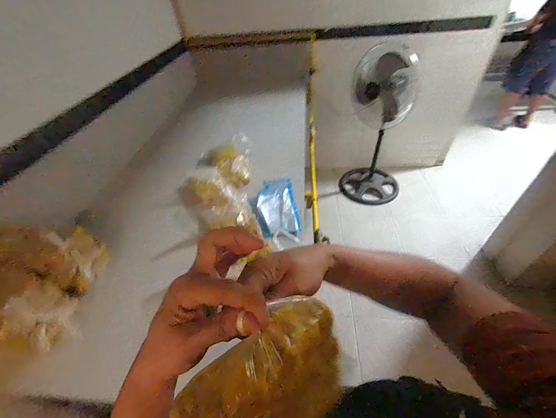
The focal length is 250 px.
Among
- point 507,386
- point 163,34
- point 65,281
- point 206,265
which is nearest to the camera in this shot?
point 206,265

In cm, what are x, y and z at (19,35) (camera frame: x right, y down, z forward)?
(-83.1, -55.8, 81.2)

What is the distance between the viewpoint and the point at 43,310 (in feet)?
1.943

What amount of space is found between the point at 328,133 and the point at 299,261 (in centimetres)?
208.8

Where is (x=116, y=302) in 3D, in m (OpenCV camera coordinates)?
(-0.483, 0.279, 0.752)

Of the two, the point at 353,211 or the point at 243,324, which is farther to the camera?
the point at 353,211

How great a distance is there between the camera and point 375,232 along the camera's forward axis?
6.865ft

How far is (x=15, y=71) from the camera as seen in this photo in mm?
827

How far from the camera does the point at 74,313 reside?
647mm

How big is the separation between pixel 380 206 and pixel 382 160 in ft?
1.186

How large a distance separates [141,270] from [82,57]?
843 mm

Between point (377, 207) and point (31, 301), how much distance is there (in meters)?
2.005

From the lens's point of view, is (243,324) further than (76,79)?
No

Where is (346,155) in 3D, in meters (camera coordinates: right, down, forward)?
(0.578, -0.449, 2.139)

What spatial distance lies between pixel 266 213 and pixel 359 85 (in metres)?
1.369

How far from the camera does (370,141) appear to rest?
1.963 m

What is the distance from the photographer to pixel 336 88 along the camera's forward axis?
1940 millimetres

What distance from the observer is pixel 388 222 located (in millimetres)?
2026

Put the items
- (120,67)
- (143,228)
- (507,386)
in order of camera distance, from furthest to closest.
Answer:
(120,67) → (143,228) → (507,386)

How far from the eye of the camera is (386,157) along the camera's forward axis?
1.870 m

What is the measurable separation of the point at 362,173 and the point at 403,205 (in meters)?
0.403

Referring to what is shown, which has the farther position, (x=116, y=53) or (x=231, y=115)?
(x=231, y=115)

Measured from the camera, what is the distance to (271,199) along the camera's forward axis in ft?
2.967
